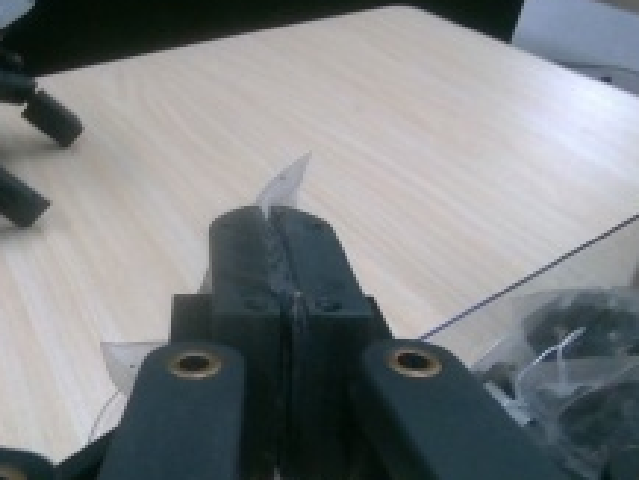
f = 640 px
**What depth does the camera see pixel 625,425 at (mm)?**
Roughly 210 millimetres.

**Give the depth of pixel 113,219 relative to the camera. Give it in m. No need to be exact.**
Roughly 0.36 metres.

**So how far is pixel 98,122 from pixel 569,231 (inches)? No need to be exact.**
Roughly 12 inches.

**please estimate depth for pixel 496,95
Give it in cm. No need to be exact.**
Roughly 52 centimetres.

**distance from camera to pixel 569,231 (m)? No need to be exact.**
Roughly 0.39 metres.

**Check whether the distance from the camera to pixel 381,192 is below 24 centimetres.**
No.

